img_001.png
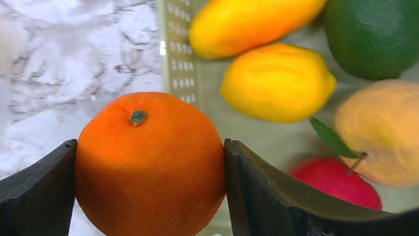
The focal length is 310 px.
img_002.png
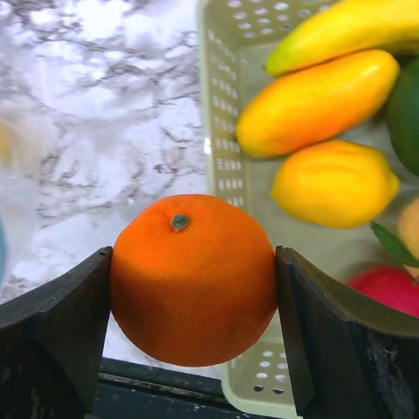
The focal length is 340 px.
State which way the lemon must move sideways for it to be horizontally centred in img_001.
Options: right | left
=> left
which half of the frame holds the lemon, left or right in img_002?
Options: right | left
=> right
